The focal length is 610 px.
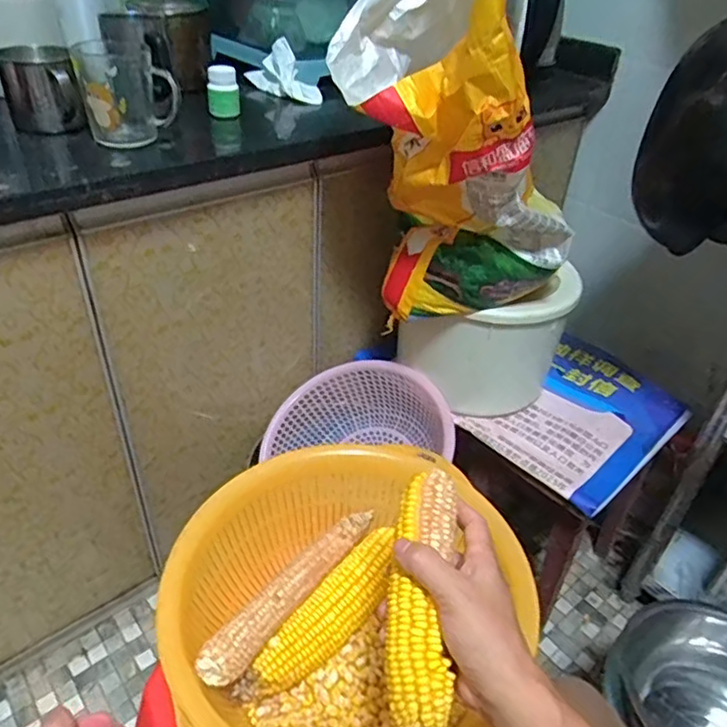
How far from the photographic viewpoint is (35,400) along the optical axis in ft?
2.538

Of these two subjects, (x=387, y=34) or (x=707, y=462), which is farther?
(x=707, y=462)

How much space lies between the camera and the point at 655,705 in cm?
81.7

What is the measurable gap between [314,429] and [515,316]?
15.56 inches

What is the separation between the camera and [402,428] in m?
1.036

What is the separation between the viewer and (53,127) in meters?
0.754

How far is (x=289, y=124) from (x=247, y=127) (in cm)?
9.4

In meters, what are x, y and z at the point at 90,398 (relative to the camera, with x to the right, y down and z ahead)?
(-0.366, 0.046, 0.821)

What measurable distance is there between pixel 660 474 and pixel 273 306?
83.9 cm

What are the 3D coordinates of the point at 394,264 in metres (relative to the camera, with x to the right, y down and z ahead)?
(0.046, -0.149, 0.902)

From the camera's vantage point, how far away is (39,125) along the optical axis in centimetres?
75.0

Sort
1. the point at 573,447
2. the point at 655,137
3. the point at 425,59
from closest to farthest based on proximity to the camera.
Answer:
the point at 655,137 → the point at 425,59 → the point at 573,447

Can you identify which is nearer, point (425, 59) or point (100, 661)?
point (425, 59)

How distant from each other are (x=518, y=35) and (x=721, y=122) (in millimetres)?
515

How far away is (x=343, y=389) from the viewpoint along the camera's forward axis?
3.378 ft

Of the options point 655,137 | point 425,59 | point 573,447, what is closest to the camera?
point 655,137

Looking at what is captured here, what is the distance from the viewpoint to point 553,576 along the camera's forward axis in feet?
3.281

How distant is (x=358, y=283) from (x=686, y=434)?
0.833 meters

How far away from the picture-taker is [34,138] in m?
0.760

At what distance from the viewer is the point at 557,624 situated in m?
1.132

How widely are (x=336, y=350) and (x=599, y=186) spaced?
0.703m

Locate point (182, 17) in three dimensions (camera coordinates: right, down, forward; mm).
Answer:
(-264, -503, 875)
